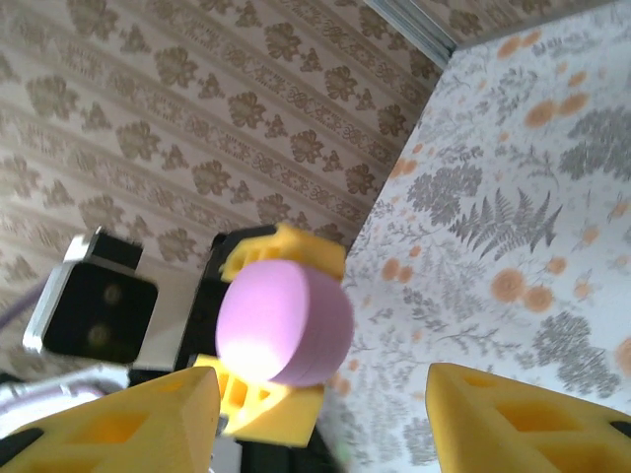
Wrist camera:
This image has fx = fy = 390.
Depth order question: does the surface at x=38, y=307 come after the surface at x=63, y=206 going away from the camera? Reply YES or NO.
NO
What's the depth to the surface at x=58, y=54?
589 millimetres
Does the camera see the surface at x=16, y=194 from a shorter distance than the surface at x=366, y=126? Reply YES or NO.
YES
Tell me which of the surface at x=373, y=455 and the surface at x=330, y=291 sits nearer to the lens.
The surface at x=330, y=291
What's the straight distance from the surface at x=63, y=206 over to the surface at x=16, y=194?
67 millimetres
